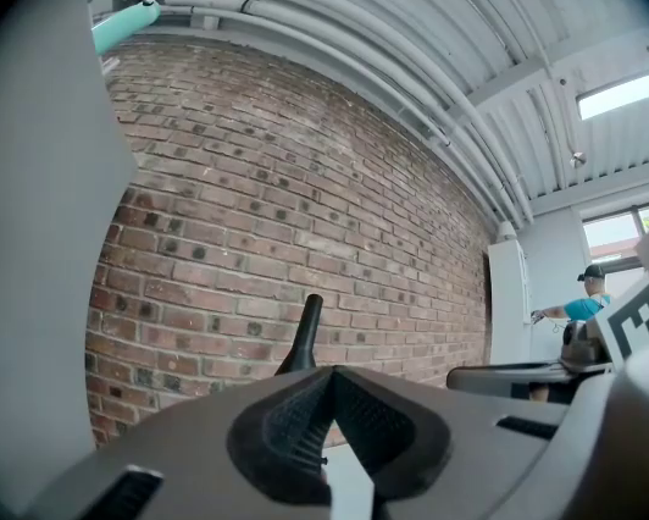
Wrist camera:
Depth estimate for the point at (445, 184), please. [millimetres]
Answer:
Roughly 1200 millimetres from the viewpoint.
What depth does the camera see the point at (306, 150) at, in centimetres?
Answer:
66.1 centimetres, roughly.
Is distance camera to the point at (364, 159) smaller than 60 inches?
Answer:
Yes.
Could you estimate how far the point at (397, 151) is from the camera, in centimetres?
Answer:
Roughly 96.2 centimetres.
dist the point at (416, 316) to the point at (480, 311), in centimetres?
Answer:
About 86.7 centimetres, straight-line.
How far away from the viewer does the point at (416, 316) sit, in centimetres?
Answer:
The camera is 74.8 centimetres from the point at (416, 316).
